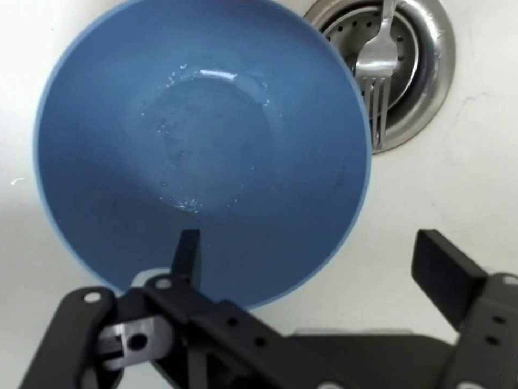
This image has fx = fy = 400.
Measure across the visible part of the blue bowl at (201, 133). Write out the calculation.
Physical span ≈ 16.7 cm
Edge pixels: (35, 153), (370, 153)
Span in pixels = 370 - 35 = 335 px
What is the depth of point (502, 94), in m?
0.263
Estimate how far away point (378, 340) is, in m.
0.094
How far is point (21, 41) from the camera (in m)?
0.235
